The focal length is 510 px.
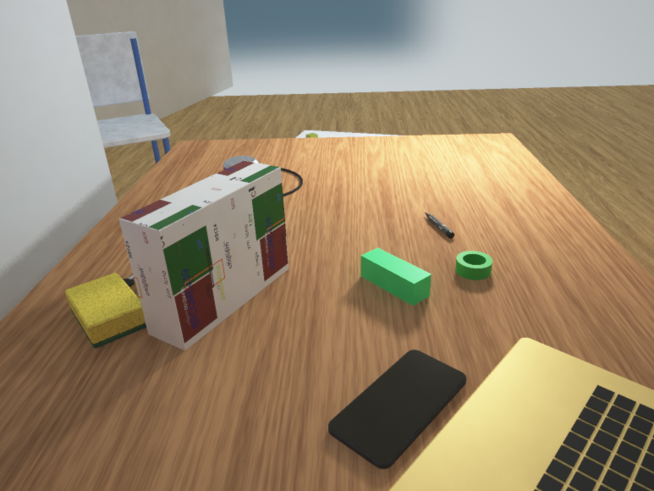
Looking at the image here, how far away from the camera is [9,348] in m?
0.607

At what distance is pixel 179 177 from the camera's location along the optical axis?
1.098 metres

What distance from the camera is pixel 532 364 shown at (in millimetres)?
533

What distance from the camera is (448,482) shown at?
41.5 centimetres

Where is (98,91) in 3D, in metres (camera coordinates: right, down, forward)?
(-1.103, -0.742, 2.459)

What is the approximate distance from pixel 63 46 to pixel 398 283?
1.016 metres

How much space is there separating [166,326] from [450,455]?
1.120 ft

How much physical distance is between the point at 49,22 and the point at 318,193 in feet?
2.399

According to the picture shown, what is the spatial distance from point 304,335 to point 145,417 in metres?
0.195

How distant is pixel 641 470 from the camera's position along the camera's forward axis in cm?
41.7

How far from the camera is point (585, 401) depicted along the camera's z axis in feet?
1.593

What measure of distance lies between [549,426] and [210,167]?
898 mm

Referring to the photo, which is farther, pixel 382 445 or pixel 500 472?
pixel 382 445

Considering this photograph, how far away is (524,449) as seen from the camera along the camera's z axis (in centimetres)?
44.0

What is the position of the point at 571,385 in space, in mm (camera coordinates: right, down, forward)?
(244, 140, 505)

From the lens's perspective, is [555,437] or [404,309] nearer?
[555,437]

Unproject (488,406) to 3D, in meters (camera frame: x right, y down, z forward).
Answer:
(0.155, 0.154, 0.484)

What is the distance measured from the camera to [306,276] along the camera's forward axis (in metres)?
0.725

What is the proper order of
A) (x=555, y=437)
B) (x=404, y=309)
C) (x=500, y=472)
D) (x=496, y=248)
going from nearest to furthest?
(x=500, y=472), (x=555, y=437), (x=404, y=309), (x=496, y=248)

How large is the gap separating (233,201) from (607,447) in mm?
453

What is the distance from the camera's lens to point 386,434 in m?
0.464

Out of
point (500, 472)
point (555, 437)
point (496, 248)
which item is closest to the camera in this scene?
point (500, 472)

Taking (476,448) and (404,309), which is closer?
(476,448)
